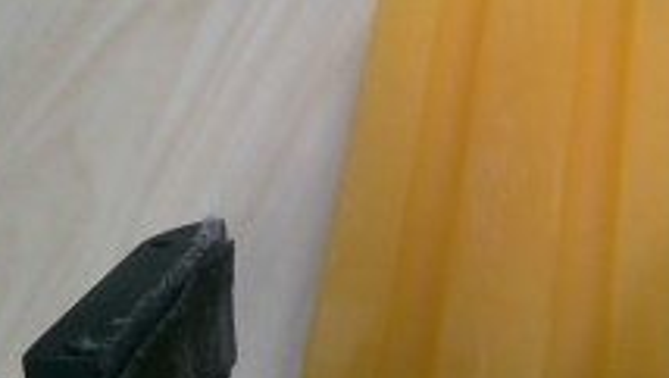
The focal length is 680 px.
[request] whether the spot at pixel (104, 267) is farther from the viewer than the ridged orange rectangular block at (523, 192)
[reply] yes
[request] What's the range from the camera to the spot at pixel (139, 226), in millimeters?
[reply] 186 millimeters or so.
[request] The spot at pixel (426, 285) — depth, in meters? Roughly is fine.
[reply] Roughly 0.13 meters from the viewpoint.
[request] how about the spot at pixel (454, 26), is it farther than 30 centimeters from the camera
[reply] no
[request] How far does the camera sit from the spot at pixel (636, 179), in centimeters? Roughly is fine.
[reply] Around 12 centimeters.
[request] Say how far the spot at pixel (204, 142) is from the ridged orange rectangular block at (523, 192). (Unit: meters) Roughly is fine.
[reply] ~0.10 meters
